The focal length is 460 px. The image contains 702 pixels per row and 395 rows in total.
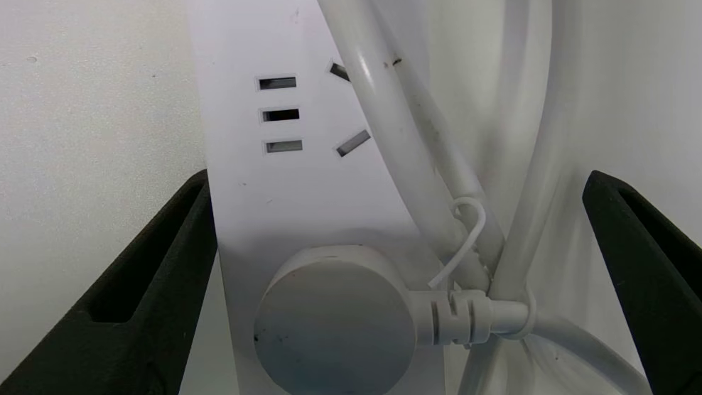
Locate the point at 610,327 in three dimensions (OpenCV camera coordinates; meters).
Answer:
(0.086, 0.043, 0.148)

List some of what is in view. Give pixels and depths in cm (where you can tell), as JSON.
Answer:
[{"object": "round plug", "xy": [332, 325], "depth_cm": 8.9}, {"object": "bundled cord", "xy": [472, 185]}]

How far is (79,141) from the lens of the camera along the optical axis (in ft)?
0.426

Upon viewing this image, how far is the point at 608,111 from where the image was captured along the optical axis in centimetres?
13.6

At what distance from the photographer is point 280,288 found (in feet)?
0.291

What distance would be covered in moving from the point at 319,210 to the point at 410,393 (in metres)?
0.050

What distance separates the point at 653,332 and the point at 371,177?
0.063 meters

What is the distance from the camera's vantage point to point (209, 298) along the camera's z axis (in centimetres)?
13.7

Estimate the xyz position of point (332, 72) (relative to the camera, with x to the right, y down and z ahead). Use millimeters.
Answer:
(-4, -27, 100)

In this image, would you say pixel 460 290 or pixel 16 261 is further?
pixel 16 261

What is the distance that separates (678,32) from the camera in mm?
133

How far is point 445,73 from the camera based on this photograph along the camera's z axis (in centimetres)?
13.2

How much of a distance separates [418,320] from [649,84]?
10.5cm

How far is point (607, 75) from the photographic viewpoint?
0.134m

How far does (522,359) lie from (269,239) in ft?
0.293

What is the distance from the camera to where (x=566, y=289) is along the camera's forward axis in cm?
14.6

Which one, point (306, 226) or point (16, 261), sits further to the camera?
point (16, 261)
